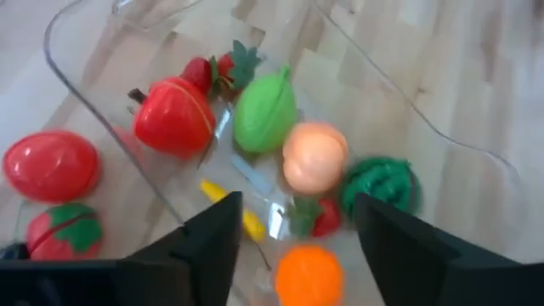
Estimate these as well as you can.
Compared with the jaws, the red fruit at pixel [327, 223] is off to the right.
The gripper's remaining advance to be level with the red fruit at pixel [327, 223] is 8.8 cm.
